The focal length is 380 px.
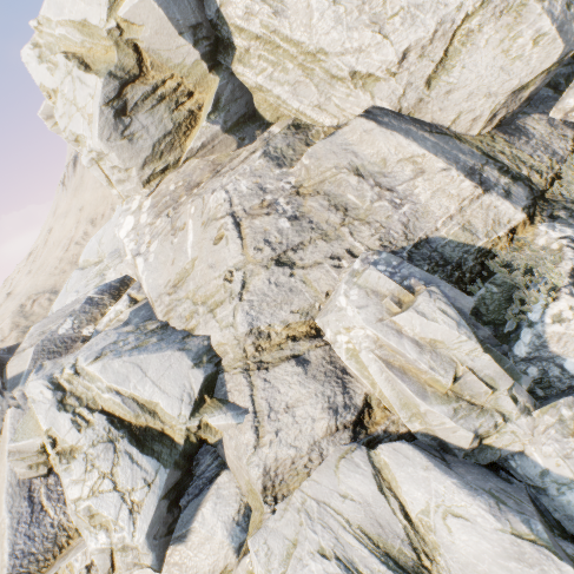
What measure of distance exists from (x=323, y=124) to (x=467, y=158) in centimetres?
456

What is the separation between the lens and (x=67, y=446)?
8.45 metres

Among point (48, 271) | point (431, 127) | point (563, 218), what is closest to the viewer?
point (563, 218)

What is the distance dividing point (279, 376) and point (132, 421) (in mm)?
3674

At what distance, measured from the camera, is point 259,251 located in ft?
34.1

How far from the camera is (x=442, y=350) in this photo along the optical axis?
7.22m

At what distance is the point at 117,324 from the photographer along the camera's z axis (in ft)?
38.5

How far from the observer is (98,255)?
21.8 meters

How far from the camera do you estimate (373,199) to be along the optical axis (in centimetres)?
1042

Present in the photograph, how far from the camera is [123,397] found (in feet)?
28.7

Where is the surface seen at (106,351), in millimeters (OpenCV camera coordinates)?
(-4771, 1703, 9559)

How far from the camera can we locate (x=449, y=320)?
7.16m

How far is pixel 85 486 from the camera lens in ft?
26.1

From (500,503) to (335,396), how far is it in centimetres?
317

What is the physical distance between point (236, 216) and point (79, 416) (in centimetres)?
672

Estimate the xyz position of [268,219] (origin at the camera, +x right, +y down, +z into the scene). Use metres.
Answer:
(-0.59, -1.96, 10.90)

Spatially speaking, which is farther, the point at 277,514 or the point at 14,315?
the point at 14,315

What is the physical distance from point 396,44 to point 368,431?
402 inches

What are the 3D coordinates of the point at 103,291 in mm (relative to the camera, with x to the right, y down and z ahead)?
(-6702, 166, 13112)

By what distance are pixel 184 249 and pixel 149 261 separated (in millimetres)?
1658

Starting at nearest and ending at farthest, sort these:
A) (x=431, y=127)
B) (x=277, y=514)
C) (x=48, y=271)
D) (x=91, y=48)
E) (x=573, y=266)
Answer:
(x=277, y=514) → (x=573, y=266) → (x=431, y=127) → (x=91, y=48) → (x=48, y=271)

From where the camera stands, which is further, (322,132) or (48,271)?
(48,271)
